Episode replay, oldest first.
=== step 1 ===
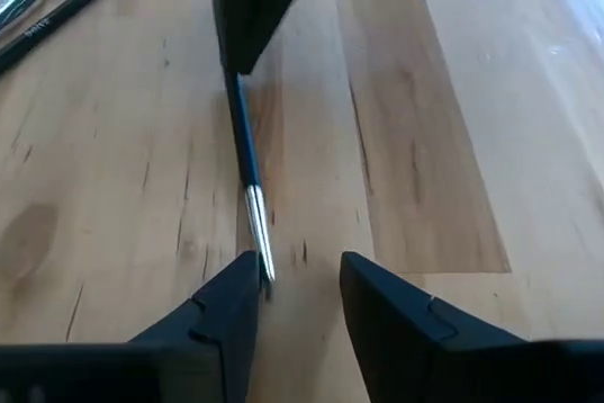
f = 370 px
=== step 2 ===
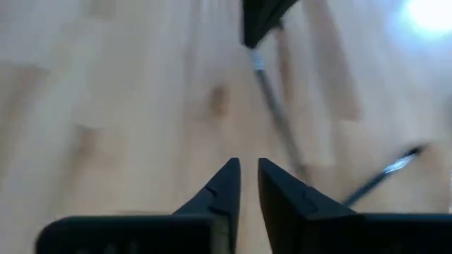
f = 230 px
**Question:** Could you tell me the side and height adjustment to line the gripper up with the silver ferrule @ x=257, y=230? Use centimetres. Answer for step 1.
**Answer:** 1.5cm left, 0.7cm up

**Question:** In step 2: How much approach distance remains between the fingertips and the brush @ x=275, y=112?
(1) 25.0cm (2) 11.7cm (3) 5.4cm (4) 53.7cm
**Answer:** 2

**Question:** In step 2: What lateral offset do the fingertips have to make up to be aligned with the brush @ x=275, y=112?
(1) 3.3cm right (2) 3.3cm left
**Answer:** 1

